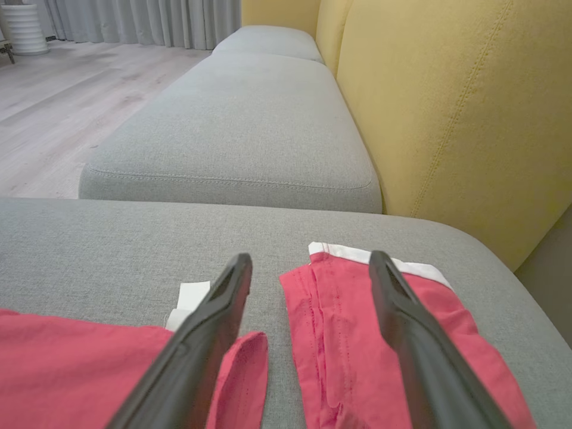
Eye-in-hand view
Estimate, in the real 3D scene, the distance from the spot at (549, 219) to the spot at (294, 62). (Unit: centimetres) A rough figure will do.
As the crow flies, the spot at (549, 219) to the spot at (294, 62) is 105 centimetres.
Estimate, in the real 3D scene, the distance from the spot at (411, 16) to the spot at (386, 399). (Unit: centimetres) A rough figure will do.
As the crow flies, the spot at (411, 16) to the spot at (386, 399) is 66 centimetres.
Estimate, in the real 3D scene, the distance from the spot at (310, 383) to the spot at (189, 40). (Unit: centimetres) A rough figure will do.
As the crow flies, the spot at (310, 383) to the spot at (189, 40) is 382 centimetres.
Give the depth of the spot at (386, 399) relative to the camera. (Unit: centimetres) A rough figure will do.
From the viewpoint of this photo, the spot at (386, 399) is 16 centimetres away.
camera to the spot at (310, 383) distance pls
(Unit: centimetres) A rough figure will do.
The camera is separated from the spot at (310, 383) by 18 centimetres.
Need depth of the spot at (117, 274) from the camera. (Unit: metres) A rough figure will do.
Along the camera's viewing axis, the spot at (117, 274) is 0.27 metres out.
